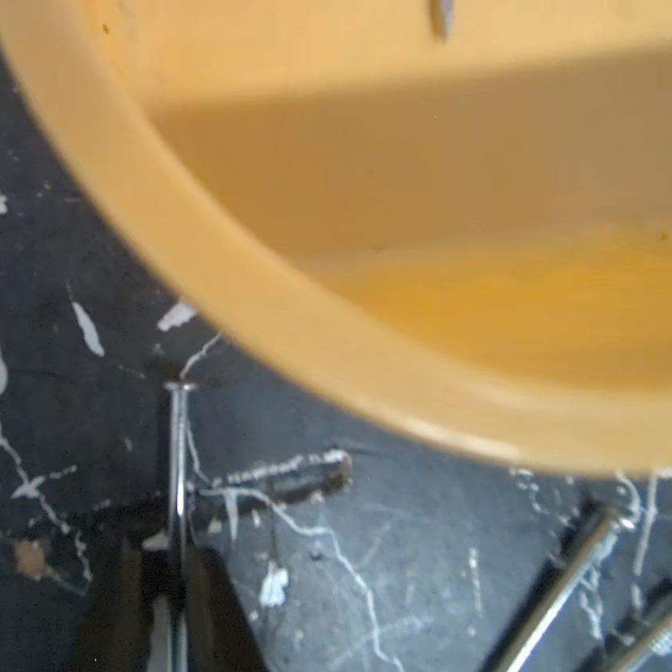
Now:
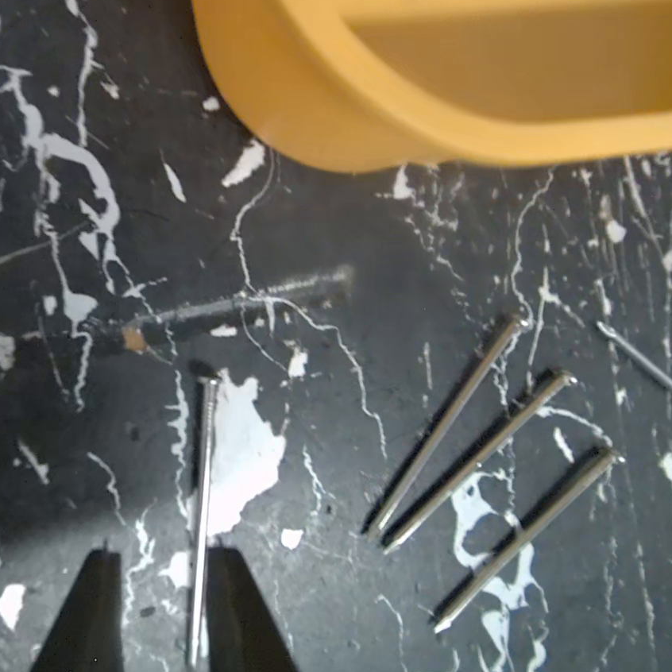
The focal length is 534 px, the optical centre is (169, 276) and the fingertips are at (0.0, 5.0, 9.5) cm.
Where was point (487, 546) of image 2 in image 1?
out of view
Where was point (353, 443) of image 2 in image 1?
out of view
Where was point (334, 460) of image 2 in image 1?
out of view
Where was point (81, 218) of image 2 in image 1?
out of view
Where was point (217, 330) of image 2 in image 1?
[151, 540]
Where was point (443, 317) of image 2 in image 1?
[498, 508]
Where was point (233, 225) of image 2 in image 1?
[175, 385]
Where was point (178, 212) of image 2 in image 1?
[93, 371]
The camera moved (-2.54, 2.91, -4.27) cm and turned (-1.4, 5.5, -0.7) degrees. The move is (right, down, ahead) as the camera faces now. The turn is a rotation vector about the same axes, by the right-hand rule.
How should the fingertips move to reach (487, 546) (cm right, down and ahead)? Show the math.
In image 1: out of view, so can't triangulate
Depth ≈ 15.3 cm
Right of the camera ≈ 9.1 cm
Down from the camera ≈ 7.3 cm
From the fingertips = (right, down, depth) - fingertips = (9.1, 7.3, 15.3) - (0.0, 5.0, 9.5) = (9.1, 2.3, 5.8) cm
Would the fingertips close on that exact spot? no
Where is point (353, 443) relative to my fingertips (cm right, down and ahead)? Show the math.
In image 1: out of view, so can't triangulate
Depth ≈ 14.6 cm
Right of the camera ≈ 5.0 cm
Down from the camera ≈ 4.3 cm
From the fingertips = (right, down, depth) - fingertips = (5.0, 4.3, 14.6) - (0.0, 5.0, 9.5) = (5.0, -0.7, 5.1) cm
Would the fingertips close on that exact spot? no
